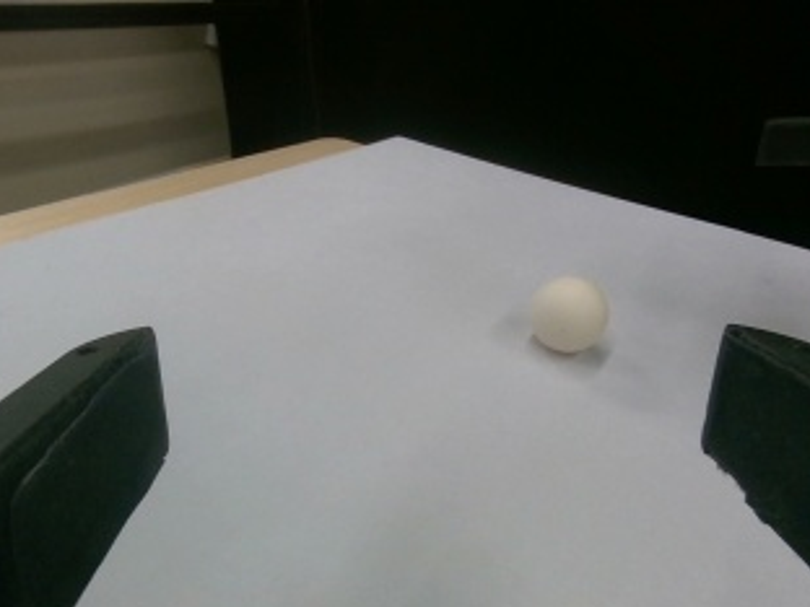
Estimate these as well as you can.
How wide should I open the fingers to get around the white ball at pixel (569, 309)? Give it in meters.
about 0.036 meters
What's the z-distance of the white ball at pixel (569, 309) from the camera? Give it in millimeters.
about 284 millimeters
